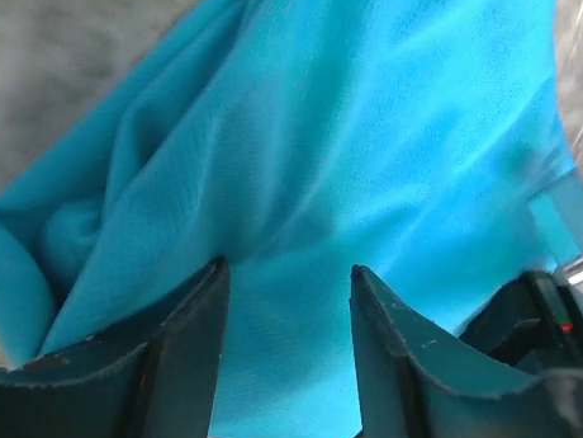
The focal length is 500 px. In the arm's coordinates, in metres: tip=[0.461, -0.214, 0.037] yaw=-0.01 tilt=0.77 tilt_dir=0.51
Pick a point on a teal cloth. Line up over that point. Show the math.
Teal cloth: pixel (347, 109)
Where the gripper would land: (276, 265)
Gap right in the image ≈ 0.025 m
Gap up in the image ≈ 0.045 m
Image right, in the arm's axes = (cos(yaw), sin(yaw)) = (cos(-0.01), sin(-0.01)) = (1.000, -0.010)
Image up, in the arm's axes = (-sin(yaw), cos(yaw)) = (0.010, 1.000)
Move = gap right × image right + gap up × image up = 0.025 × (1.000, -0.010) + 0.045 × (0.010, 1.000) = (0.025, 0.045) m
New position = tip + move = (0.461, -0.214) + (0.025, 0.045) = (0.486, -0.169) m
Distance to move = √(0.025² + 0.045²) = 0.051 m
Lined up already (within 0.02 m)? 0.051 ≥ 0.02, so no
